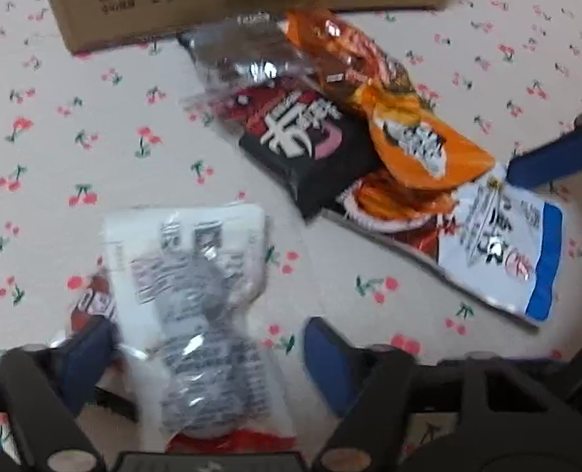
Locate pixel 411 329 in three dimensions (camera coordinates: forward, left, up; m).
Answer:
(0.174, -0.047, -0.036)

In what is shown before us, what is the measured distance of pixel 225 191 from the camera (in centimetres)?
20.0

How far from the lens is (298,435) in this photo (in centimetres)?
15.1

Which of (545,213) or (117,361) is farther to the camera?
(545,213)

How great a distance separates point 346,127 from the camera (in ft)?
0.662

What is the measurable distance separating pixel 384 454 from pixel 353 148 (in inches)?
5.95

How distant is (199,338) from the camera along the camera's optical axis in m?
0.143

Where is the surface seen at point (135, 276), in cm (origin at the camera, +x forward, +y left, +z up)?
(15.4, 5.3, -1.4)

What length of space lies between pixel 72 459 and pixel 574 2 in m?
0.464

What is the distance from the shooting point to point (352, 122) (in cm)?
20.4

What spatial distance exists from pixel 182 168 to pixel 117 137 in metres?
0.040

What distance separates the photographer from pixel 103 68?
0.780ft

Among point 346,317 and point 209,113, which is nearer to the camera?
point 346,317

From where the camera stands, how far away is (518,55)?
10.59 inches

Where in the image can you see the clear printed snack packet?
[196,296]

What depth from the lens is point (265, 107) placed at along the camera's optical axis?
203 mm

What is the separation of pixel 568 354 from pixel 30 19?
37.5cm

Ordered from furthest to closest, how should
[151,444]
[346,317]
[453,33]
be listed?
[453,33] > [346,317] > [151,444]
